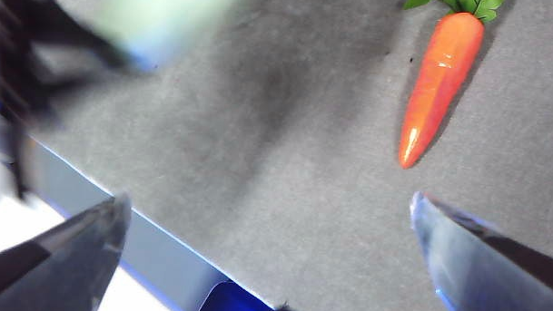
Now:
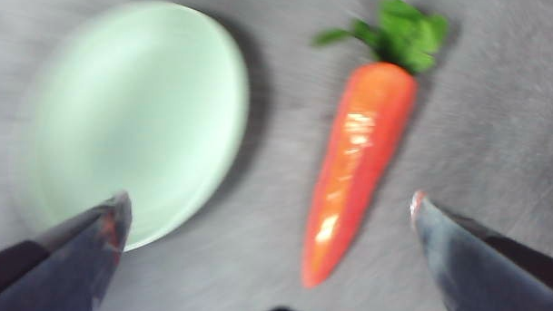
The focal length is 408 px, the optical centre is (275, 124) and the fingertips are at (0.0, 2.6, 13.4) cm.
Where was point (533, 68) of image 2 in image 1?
out of view
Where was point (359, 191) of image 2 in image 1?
[441, 101]
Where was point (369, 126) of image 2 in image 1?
[449, 54]
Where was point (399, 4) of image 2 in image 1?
out of view
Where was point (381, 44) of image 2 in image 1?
[457, 2]
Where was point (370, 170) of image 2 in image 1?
[449, 86]
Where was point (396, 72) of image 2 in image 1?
[470, 18]
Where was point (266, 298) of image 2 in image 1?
[368, 179]
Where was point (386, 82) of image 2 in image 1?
[462, 25]
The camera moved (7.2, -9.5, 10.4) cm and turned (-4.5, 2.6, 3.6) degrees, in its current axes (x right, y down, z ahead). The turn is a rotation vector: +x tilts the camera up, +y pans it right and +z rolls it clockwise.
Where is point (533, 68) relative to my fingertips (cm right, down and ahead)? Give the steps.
Same point in image 1: out of view, so can't triangulate
Estimated depth ≈ 24.8 cm
Right of the camera = (x − centre x) × depth ÷ focal length = (533 − 275) × 24.8 ÷ 408 = 15.7 cm
Down from the camera = (y − centre y) × depth ÷ focal length = (68 − 124) × 24.8 ÷ 408 = -3.4 cm
Offset = (right, down, depth) − fingertips = (15.7, -3.4, 24.8) − (0.0, 2.6, 13.4) = (15.7, -6.0, 11.4) cm
Between the fingers? no
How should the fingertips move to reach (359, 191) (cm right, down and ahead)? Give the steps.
Same point in image 1: (441, 101)
Lens distortion: small
Without the rotation = (441, 101) rotated by (4.5, -2.6, -3.6) degrees = (418, 60)
Disparity in y = 60 − 191 = -131 px
Pixels from centre = 60 − 124 = -64 px
Depth = (focal length × move down − pixels from centre × move ahead) ÷ disparity = (408 × (-9.5) − (-64) × 10.4) ÷ (-131) = (-3876 − (-665.6)) ÷ (-131) = -3210.4 ÷ (-131) = 24.5 cm
Right of the camera = (x − centre x) × depth ÷ focal length = (359 − 275) × 24.5 ÷ 408 = 5.0 cm
Down from the camera = (y − centre y) × depth ÷ focal length = (191 − 124) × 24.5 ÷ 408 = 4.0 cm
Offset = (right, down, depth) − fingertips = (5.0, 4.0, 24.5) − (0.0, 2.6, 13.4) = (5.0, 1.4, 11.1) cm
Between the fingers? no
